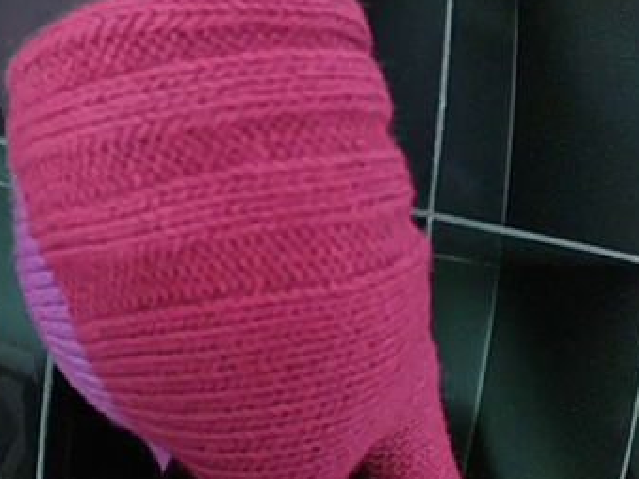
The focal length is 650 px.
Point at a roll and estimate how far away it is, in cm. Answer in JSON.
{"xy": [219, 268], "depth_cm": 5.8}
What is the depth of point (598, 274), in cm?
14.5
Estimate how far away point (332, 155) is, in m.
0.061
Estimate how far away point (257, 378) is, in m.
0.060
